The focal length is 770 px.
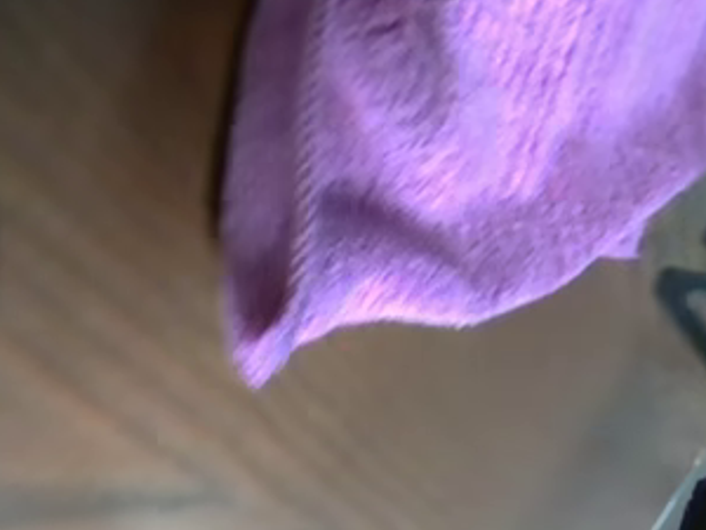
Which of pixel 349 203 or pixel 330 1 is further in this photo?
pixel 349 203

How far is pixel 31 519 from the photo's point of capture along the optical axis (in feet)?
0.529

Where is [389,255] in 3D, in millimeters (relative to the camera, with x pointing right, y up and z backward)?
(8, 2, -186)

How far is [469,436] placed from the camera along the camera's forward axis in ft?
1.086

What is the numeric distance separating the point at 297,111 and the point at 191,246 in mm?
44

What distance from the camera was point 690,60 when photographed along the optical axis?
30.8 centimetres

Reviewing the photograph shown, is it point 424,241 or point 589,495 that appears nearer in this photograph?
point 424,241

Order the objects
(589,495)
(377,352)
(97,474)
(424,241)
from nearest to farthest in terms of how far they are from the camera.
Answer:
(97,474)
(424,241)
(377,352)
(589,495)

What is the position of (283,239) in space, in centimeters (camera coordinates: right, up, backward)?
(-1.3, 0.5, -13.7)

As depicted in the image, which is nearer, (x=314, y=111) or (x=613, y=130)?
(x=314, y=111)

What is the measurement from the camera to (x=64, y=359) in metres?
0.148

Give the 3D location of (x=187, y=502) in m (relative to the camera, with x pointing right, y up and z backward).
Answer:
(-0.044, -0.063, -0.202)

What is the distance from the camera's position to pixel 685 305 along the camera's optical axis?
1.147 ft

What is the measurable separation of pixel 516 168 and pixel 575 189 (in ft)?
0.111

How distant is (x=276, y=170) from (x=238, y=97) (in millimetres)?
20

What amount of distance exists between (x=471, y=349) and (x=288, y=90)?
0.585ft

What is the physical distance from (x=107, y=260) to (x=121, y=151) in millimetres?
22

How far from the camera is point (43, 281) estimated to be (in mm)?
136

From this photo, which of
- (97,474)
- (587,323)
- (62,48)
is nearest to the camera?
(62,48)

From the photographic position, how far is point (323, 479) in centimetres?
25.2

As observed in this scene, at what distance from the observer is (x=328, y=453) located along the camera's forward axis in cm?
24.6

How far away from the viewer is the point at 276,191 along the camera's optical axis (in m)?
0.137

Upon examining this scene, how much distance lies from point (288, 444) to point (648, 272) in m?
0.265
